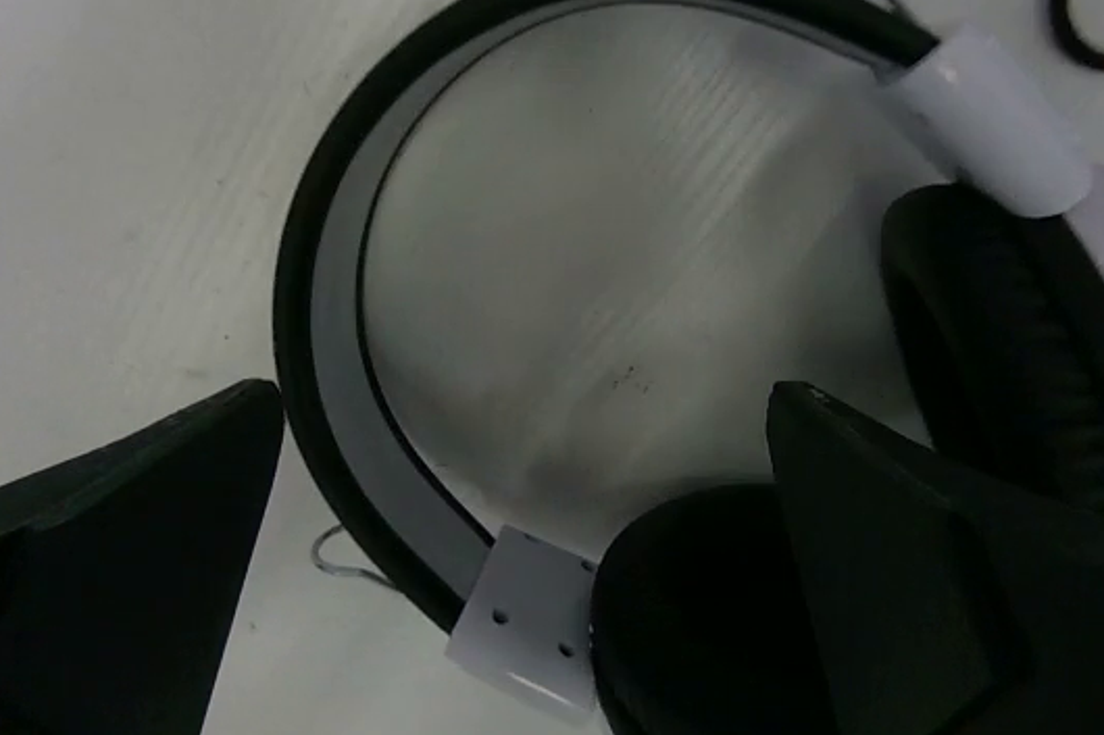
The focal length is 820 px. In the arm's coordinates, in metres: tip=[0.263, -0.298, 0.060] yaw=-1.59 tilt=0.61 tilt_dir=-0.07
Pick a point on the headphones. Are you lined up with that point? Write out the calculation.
Headphones: at (1050, 277)
Going straight down, the gripper lands at: (523, 308)
Gap right in the image ~ 0.086 m
Gap up in the image ~ 0.025 m
Image right, in the arm's axes = (cos(yaw), sin(yaw)) = (cos(-1.59), sin(-1.59)) = (-0.019, -1.000)
Image up, in the arm's axes = (-sin(yaw), cos(yaw)) = (1.000, -0.019)
Move = gap right * image right + gap up * image up = 0.086 * (-0.019, -1.000) + 0.025 * (1.000, -0.019) = (0.023, -0.086) m
Target = tip + move = (0.263, -0.298) + (0.023, -0.086) = (0.286, -0.384) m
Length of the move = sqrt(0.023**2 + (-0.086)**2) = 0.089 m
Lined up (within 0.02 m)? 0.089 >= 0.02, so no
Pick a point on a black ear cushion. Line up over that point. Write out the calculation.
Black ear cushion: at (707, 667)
Going straight down, the gripper lands at: (523, 308)
Gap right in the image ~ 0.036 m
Gap up in the image ~ -0.056 m
Image right, in the arm's axes = (cos(yaw), sin(yaw)) = (cos(-1.59), sin(-1.59)) = (-0.019, -1.000)
Image up, in the arm's axes = (-sin(yaw), cos(yaw)) = (1.000, -0.019)
Move = gap right * image right + gap up * image up = 0.036 * (-0.019, -1.000) + (-0.056) * (1.000, -0.019) = (-0.057, -0.035) m
Target = tip + move = (0.263, -0.298) + (-0.057, -0.035) = (0.206, -0.333) m
Length of the move = sqrt((-0.057)**2 + (-0.035)**2) = 0.067 m
Lined up already (within 0.02 m)? 0.067 >= 0.02, so no
